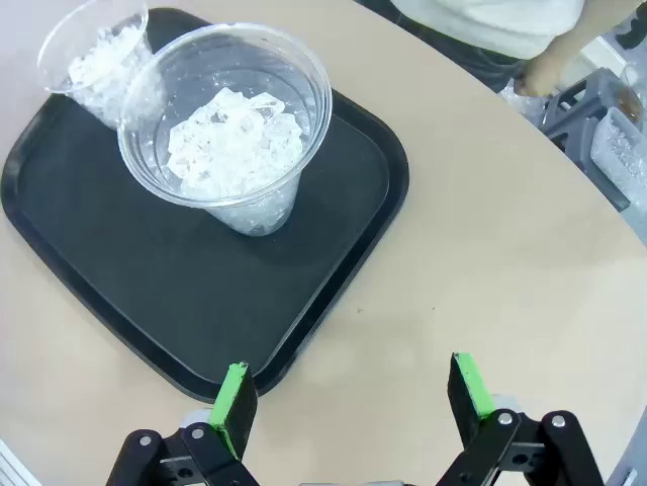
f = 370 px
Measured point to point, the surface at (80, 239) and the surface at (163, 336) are 121 millimeters apart.
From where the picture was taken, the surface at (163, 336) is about 267 millimeters away.
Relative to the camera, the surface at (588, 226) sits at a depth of 276 millimeters.
